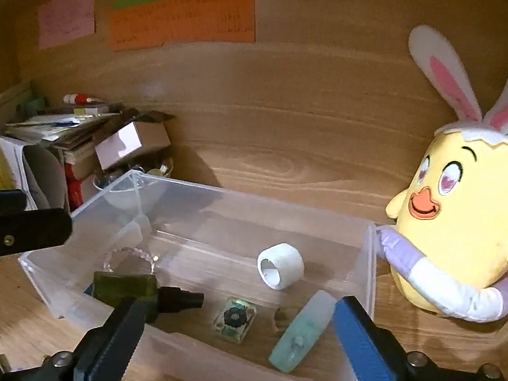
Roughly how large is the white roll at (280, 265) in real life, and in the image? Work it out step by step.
Physical size ~ 3.7 cm
Edges: (271, 247), (290, 284)
Apparent size = sqrt((290 - 271)**2 + (284 - 247)**2) = 42 px
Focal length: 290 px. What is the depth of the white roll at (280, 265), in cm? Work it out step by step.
Depth = focal length * physical size / apparent size = 290 * 3.7 / 42 = 25.5 cm
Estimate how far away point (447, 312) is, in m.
0.161
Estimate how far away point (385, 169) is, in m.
0.305
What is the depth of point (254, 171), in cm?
36.7
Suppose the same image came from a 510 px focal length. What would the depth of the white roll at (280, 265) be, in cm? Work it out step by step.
Depth = focal length * physical size / apparent size = 510 * 3.7 / 42 = 44.9 cm
